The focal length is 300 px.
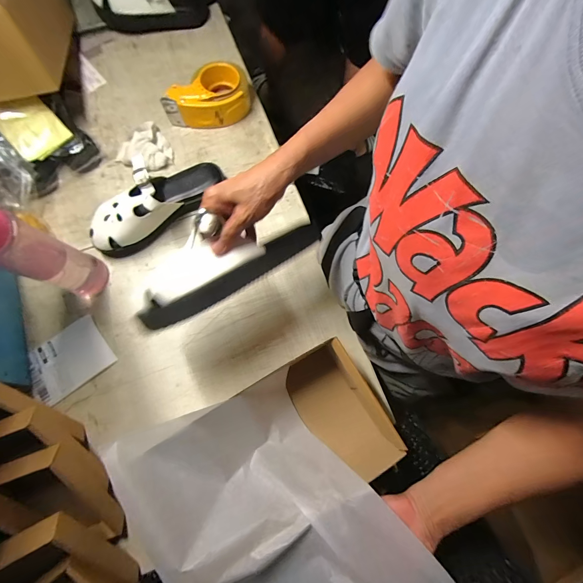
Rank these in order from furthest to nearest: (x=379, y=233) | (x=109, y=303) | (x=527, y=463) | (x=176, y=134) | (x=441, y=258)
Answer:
1. (x=176, y=134)
2. (x=109, y=303)
3. (x=527, y=463)
4. (x=379, y=233)
5. (x=441, y=258)

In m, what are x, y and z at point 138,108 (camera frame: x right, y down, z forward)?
(-0.326, -0.390, 0.635)

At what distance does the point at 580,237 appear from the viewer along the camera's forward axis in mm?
143

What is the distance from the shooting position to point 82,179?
0.580 meters

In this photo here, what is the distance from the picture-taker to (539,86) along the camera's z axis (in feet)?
0.437

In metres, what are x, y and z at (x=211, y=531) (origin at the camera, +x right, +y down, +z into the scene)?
(-0.094, 0.283, 0.350)

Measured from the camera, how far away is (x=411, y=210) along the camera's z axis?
0.680 ft

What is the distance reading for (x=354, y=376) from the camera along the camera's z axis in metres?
0.405

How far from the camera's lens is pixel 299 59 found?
4.191 ft

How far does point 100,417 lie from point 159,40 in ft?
2.605

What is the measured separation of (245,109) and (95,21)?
38.7cm

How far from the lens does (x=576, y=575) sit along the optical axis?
0.597 meters

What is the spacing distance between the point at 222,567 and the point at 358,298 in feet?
1.141

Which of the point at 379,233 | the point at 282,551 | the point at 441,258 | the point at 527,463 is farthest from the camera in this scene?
the point at 282,551

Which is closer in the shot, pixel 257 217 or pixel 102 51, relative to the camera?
pixel 257 217

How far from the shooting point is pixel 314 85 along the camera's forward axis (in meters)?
1.455

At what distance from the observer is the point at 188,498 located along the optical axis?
14.51 inches

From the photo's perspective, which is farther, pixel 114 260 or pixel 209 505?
pixel 114 260

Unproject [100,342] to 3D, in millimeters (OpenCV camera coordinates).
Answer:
(-332, 88, 515)

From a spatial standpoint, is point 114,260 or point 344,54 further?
point 344,54

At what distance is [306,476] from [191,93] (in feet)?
2.221

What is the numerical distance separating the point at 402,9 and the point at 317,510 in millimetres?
497

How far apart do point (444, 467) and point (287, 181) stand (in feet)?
1.239
